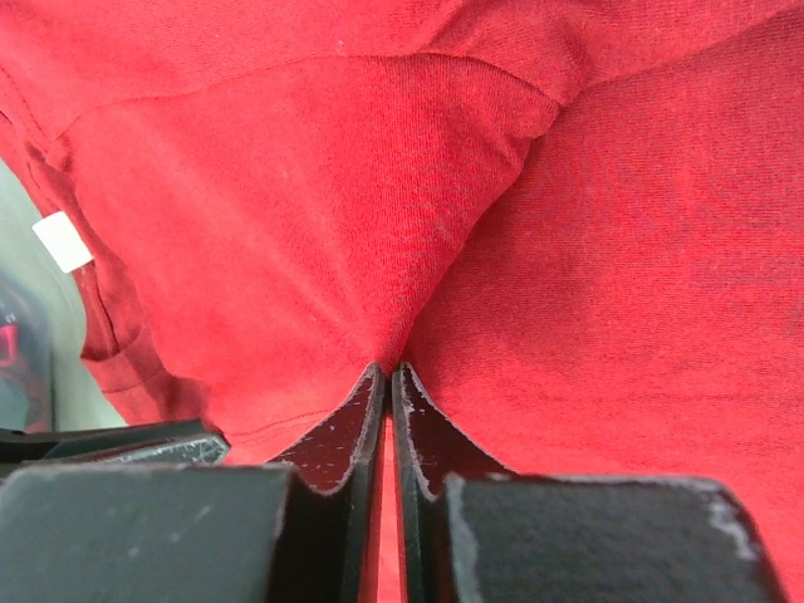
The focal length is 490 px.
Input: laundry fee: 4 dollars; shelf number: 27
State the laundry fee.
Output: 4 dollars
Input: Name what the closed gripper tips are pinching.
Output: a fold of the red fabric
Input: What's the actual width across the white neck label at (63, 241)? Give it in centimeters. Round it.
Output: About 3 centimetres across.
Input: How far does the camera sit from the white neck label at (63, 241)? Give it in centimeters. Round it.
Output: It's 24 centimetres away.
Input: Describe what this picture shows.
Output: A dark two-fingered gripper pinches a fold of a red garment that has a small white tag near its edge, with a pale surface visible at the left.
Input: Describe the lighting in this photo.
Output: bright and fairly even
